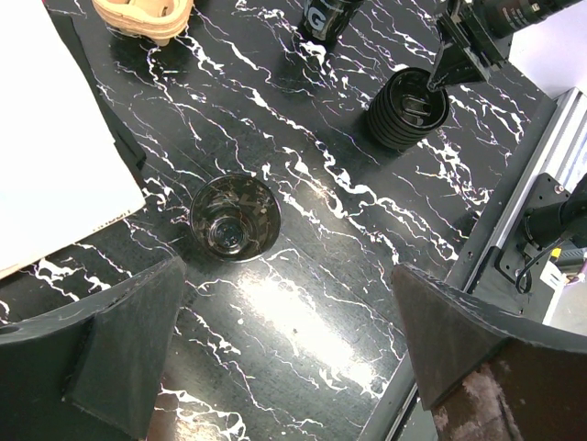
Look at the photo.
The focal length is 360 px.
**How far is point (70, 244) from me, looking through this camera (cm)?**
roughly 37.9 cm

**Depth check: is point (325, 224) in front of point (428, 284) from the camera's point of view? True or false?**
false

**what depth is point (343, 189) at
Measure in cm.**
roughly 48.7 cm

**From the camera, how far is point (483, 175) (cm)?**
roughly 55.7 cm

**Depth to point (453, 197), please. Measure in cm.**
roughly 53.3 cm

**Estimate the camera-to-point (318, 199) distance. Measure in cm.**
roughly 47.5 cm

